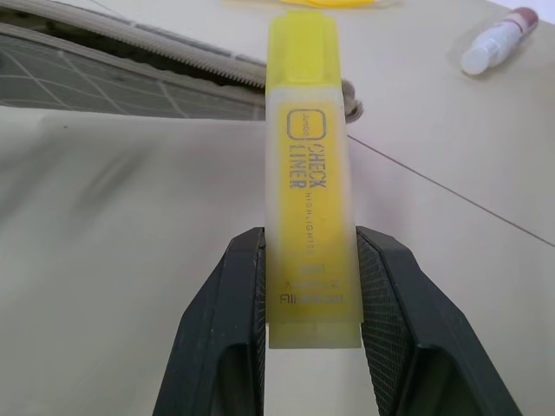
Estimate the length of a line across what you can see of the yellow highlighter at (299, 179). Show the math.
Actual size ≈ 2.4 cm
Endpoints: (265, 180), (350, 179)
Size in pixels = √((350 - 265)² + (180 - 179)²) = 85 px
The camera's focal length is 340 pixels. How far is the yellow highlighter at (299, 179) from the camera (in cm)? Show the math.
Depth = focal length × actual size / size in pixels = 340 × 2.4 / 85 = 9.6 cm
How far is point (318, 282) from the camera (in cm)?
8.5
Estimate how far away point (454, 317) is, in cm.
6.1
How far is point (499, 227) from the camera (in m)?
0.238
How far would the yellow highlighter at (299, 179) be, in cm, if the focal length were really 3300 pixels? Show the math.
Depth = focal length × actual size / size in pixels = 3300 × 2.4 / 85 = 93.2 cm
